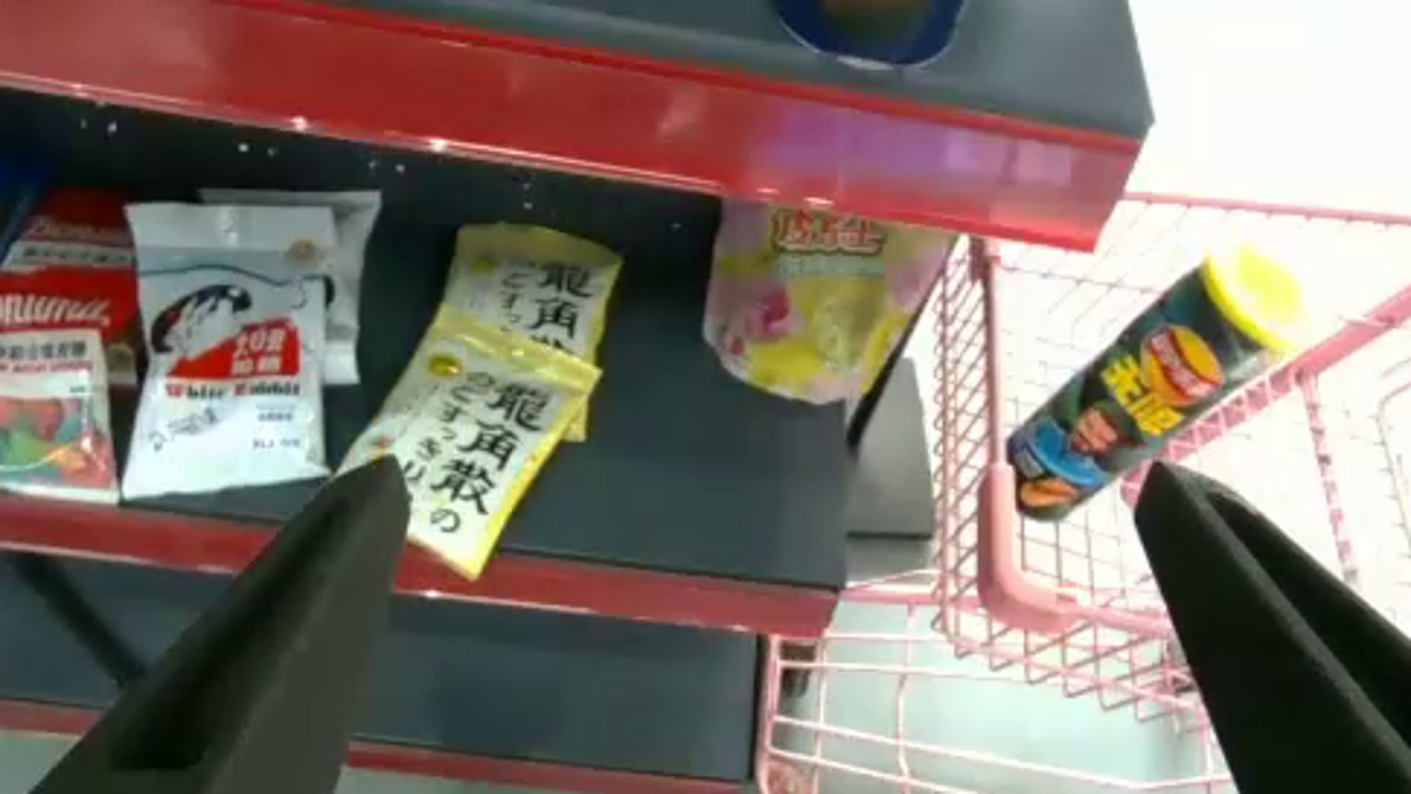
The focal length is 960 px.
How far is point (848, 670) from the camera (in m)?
1.193
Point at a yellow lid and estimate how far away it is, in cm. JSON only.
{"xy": [1252, 286], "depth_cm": 46.3}
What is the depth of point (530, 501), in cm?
69.2
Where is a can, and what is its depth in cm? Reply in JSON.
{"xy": [1217, 330], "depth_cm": 47.2}
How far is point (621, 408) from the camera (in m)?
0.736
